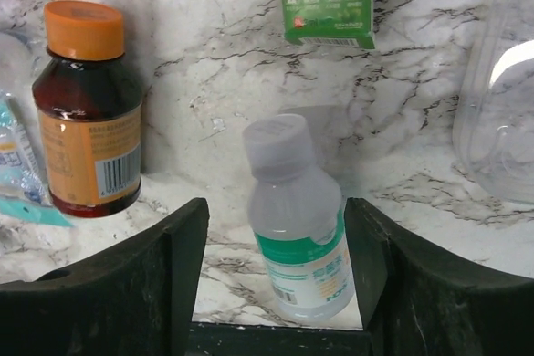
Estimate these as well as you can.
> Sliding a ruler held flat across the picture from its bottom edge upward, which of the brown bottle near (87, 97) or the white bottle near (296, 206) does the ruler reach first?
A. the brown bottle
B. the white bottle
B
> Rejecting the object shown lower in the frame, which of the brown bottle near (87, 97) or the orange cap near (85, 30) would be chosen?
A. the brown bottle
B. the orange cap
B
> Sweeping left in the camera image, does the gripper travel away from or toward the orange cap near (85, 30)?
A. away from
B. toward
B
